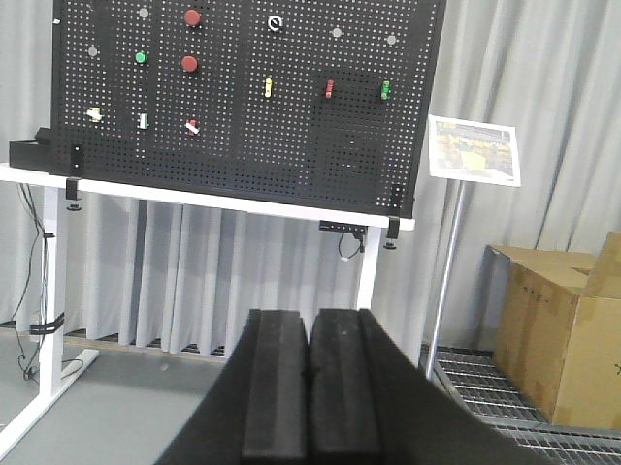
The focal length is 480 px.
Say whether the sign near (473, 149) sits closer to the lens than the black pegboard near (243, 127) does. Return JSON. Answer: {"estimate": false}
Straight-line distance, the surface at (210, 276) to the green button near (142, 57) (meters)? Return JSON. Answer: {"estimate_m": 1.05}
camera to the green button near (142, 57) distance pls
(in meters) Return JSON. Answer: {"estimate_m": 1.25}
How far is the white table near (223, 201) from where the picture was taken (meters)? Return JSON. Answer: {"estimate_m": 1.31}
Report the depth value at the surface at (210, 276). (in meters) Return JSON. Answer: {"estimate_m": 2.05}
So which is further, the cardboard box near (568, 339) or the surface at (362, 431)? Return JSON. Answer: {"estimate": "cardboard box near (568, 339)"}
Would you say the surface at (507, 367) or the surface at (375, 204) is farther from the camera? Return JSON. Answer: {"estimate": "surface at (507, 367)"}
